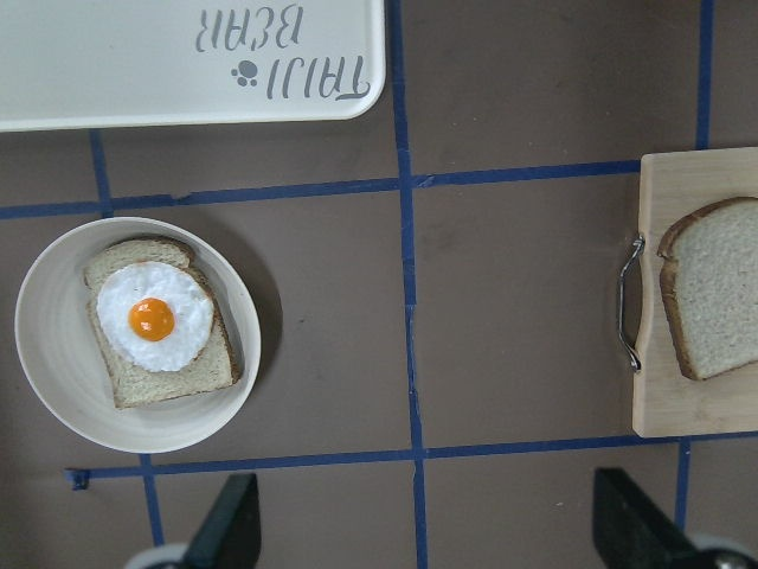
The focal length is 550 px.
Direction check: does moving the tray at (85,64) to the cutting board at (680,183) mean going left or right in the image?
Right.

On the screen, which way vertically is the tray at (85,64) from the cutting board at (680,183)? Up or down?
Up.

